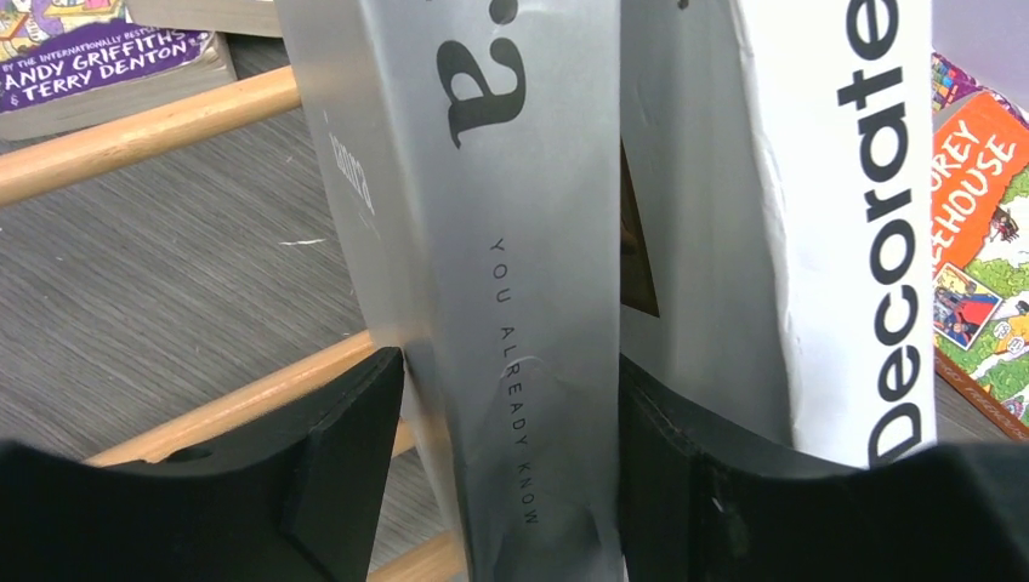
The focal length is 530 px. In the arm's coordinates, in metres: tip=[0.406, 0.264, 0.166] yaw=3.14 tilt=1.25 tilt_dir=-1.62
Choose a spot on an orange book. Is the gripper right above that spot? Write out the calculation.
Orange book: at (981, 154)
Going straight down, the gripper lands at: (497, 361)
Gap right in the image ≈ 0.300 m
Gap up in the image ≈ 0.155 m
Image right, in the arm's axes = (cos(yaw), sin(yaw)) = (cos(3.14), sin(3.14)) = (-1.000, 0.002)
Image up, in the arm's axes = (-sin(yaw), cos(yaw)) = (-0.002, -1.000)
Move = gap right * image right + gap up * image up = 0.300 * (-1.000, 0.002) + 0.155 * (-0.002, -1.000) = (-0.300, -0.154) m
Goal = tip + move = (0.406, 0.264) + (-0.300, -0.154) = (0.106, 0.110) m
Length of the move = sqrt((-0.300)^2 + (-0.154)^2) = 0.337 m
Lined up (within 0.02 m)? 0.337 >= 0.02, so no
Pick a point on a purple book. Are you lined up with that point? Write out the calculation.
Purple book: at (73, 49)
Going straight down, the gripper lands at: (497, 361)
Gap right in the image ≈ -0.230 m
Gap up in the image ≈ 0.202 m
Image right, in the arm's axes = (cos(yaw), sin(yaw)) = (cos(3.14), sin(3.14)) = (-1.000, 0.002)
Image up, in the arm's axes = (-sin(yaw), cos(yaw)) = (-0.002, -1.000)
Move = gap right * image right + gap up * image up = -0.230 * (-1.000, 0.002) + 0.202 * (-0.002, -1.000) = (0.230, -0.202) m
Goal = tip + move = (0.406, 0.264) + (0.230, -0.202) = (0.636, 0.062) m
Length of the move = sqrt(0.230^2 + (-0.202)^2) = 0.306 m
Lined up (within 0.02 m)? 0.306 >= 0.02, so no
